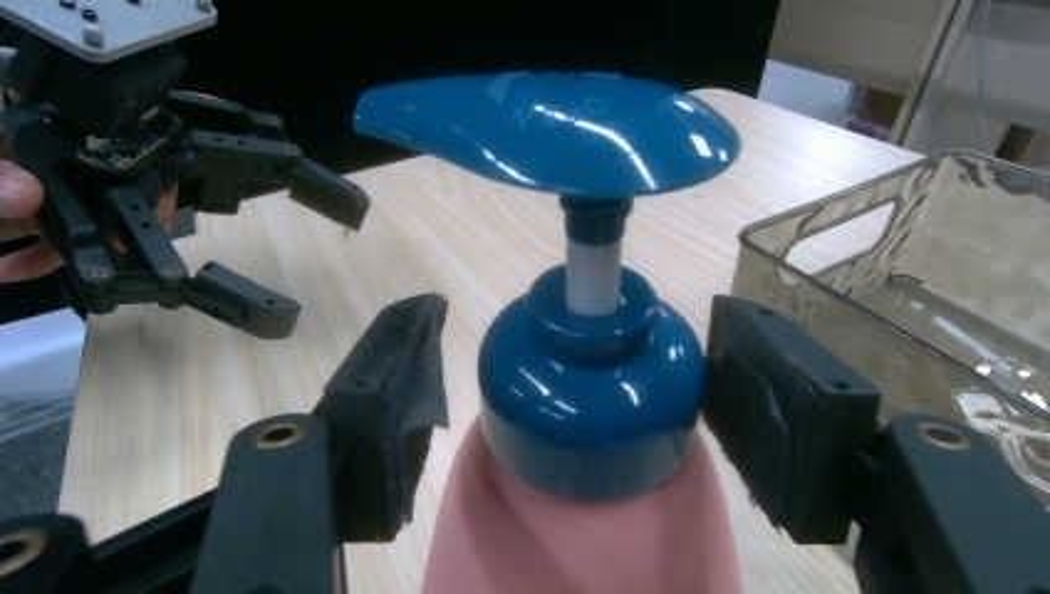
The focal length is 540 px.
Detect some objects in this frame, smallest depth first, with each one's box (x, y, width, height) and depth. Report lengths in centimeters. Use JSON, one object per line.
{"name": "clear plastic bin", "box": [733, 151, 317, 359], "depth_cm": 29.4}
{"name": "clear plastic bin", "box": [0, 309, 84, 137], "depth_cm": 110.7}

